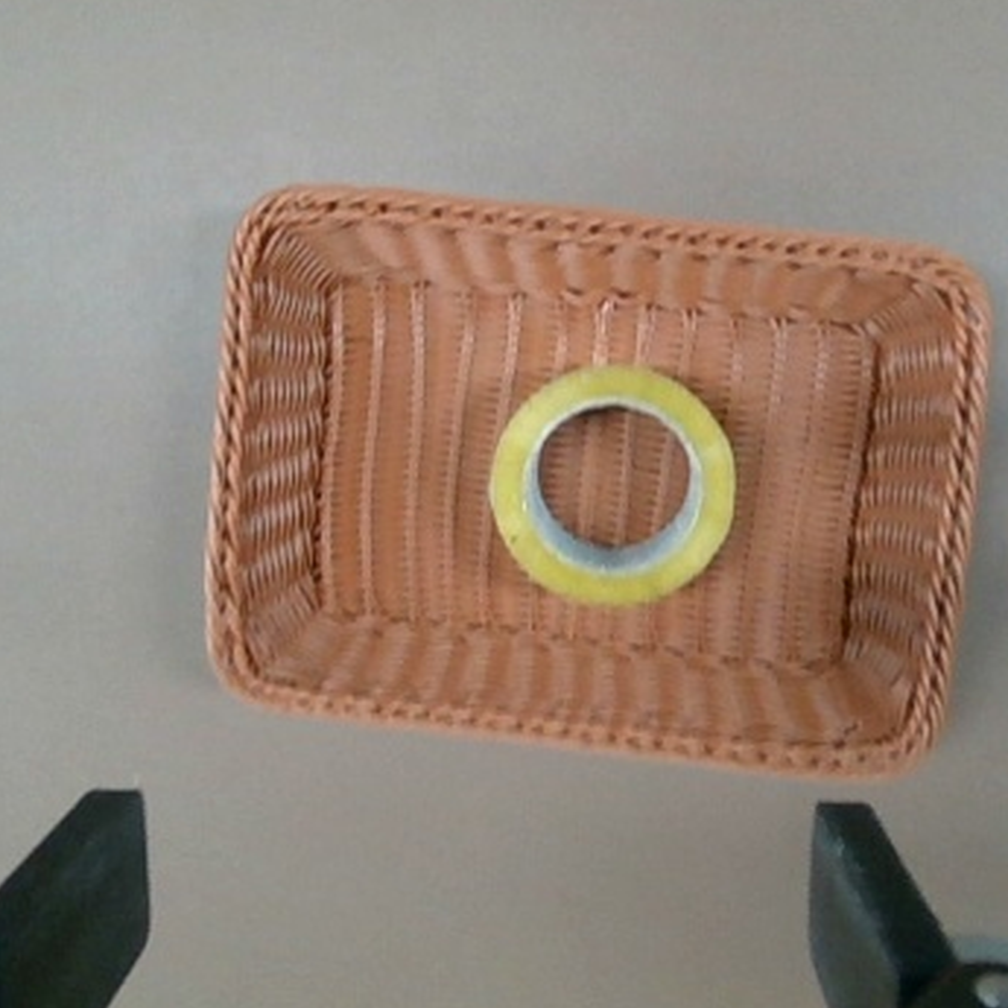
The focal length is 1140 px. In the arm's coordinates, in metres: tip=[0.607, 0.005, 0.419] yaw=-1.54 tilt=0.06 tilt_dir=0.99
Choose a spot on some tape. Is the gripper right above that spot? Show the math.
Tape: at (574, 568)
Going straight down, the gripper lands at: (575, 514)
Gap right in the image ≈ 0.000 m
Gap up in the image ≈ -0.020 m
Image right, in the arm's axes = (cos(yaw), sin(yaw)) = (cos(-1.54), sin(-1.54)) = (0.031, -1.000)
Image up, in the arm's axes = (-sin(yaw), cos(yaw)) = (1.000, 0.031)
Move = gap right × image right + gap up × image up = 0.000 × (0.031, -1.000) + (-0.020) × (1.000, 0.031) = (-0.020, -0.001) m
New position = tip + move = (0.607, 0.005) + (-0.020, -0.001) = (0.587, 0.004) m
Distance to move = √((-0.020)² + (-0.001)²) = 0.02002 m
Lined up (within 0.02 m)? 0.02002 ≥ 0.02, so no
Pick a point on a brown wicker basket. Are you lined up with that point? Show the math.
Brown wicker basket: at (398, 319)
Going straight down, the gripper lands at: (575, 514)
Gap right in the image ≈ -0.087 m
Gap up in the image ≈ 0.101 m
Image right, in the arm's axes = (cos(yaw), sin(yaw)) = (cos(-1.54), sin(-1.54)) = (0.031, -1.000)
Image up, in the arm's axes = (-sin(yaw), cos(yaw)) = (1.000, 0.031)
Move = gap right × image right + gap up × image up = -0.087 × (0.031, -1.000) + 0.101 × (1.000, 0.031) = (0.098, 0.090) m
New position = tip + move = (0.607, 0.005) + (0.098, 0.090) = (0.705, 0.095) m
Distance to move = √(0.098² + 0.090²) = 0.133 m
Lined up (within 0.02 m)? 0.133 ≥ 0.02, so no
